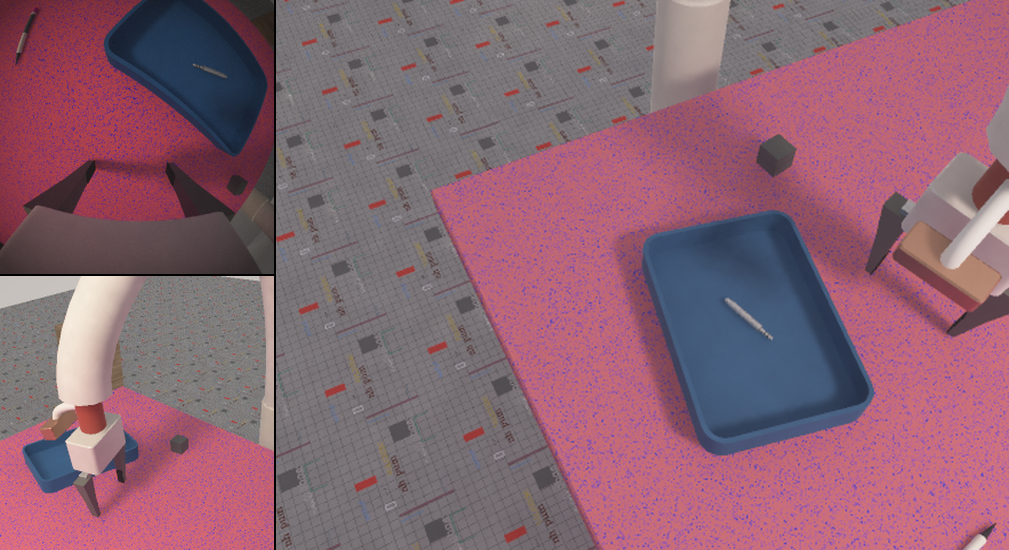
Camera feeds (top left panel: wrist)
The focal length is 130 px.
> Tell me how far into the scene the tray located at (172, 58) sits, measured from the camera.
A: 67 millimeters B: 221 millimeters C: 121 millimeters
C
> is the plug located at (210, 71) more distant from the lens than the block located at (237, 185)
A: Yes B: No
B
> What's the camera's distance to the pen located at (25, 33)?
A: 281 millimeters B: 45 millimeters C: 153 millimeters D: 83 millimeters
D
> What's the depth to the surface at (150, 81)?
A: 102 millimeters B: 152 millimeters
A
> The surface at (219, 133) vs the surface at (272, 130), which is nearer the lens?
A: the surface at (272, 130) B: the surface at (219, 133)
B
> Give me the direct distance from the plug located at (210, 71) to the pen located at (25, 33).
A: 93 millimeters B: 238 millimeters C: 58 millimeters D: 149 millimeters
B
